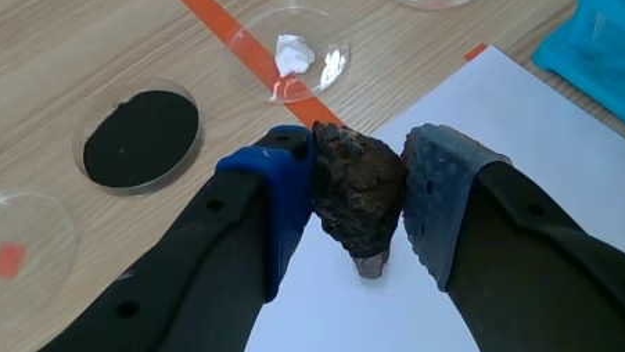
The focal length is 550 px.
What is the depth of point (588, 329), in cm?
8.1
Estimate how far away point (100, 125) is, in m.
0.380
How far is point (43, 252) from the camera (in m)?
0.334
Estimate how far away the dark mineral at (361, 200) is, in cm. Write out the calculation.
Actual size ~ 2.3 cm
Edge pixels: (313, 200), (405, 200)
Size in pixels = 405 - 313 = 92 px
Distance = focal length * actual size / size in pixels = 550 * 2.3 / 92 = 13.8 cm
